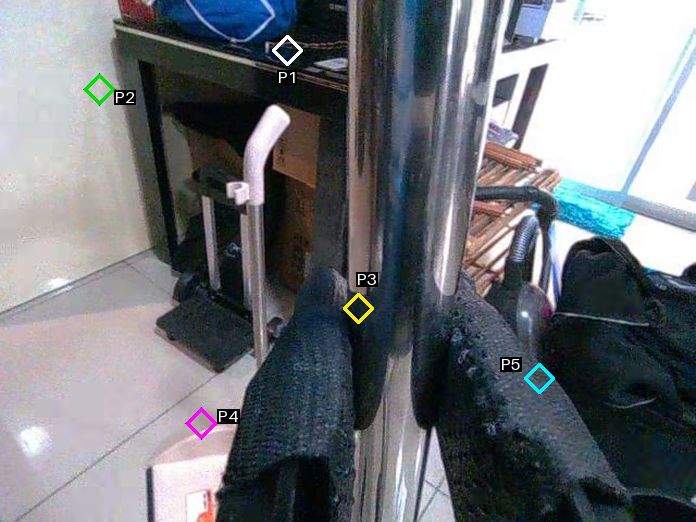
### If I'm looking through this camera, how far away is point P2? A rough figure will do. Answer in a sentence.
From the viewpoint of this photo, point P2 is 43 in away.

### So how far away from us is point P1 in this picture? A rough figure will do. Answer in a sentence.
The camera is separated from point P1 by 36 in.

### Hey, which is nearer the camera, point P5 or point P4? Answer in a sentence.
Of point P5 and point P4, the shallower in depth is point P5.

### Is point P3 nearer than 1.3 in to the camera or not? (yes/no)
no

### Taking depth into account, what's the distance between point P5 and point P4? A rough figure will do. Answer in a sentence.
A straight line from point P5 to point P4 would be 38 in long.

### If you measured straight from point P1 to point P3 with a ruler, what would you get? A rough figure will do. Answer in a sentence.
As the crow flies, point P1 to point P3 is 37 in.

